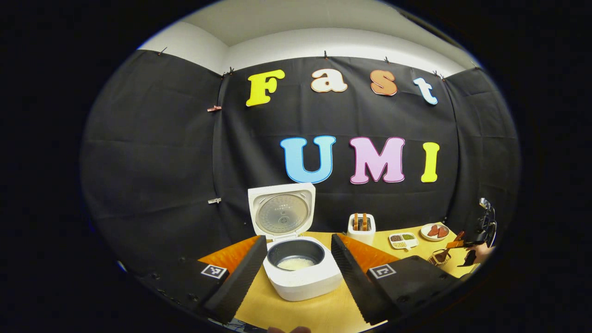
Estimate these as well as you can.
### Checking: how far is the spot at pixel x=263, y=190 from my camera right now? Answer in centimetres. Leave out the unit.
45

### how much further back is the spot at pixel x=312, y=67 compared to the spot at pixel x=303, y=241
Answer in centimetres. Leave out the unit.
28

### Depth of the spot at pixel x=298, y=77 from the viewer? Answer in centimetres. Leave out the unit.
81

### Would you say the spot at pixel x=370, y=253 is behind the spot at pixel x=216, y=212, depth-wise, from the camera's view?
No

### Give me the range from the camera to the spot at pixel x=322, y=141. Answer in centimetres. Leave out the unit.
82

### Kindly provide the distance between the spot at pixel x=322, y=141 and the spot at pixel x=312, y=67. Answer in centimetres. Leave out the unit.
62

### Find the distance between the spot at pixel x=263, y=190 and the spot at pixel x=303, y=241. Answer in centimetres. Leave out the unit.
27

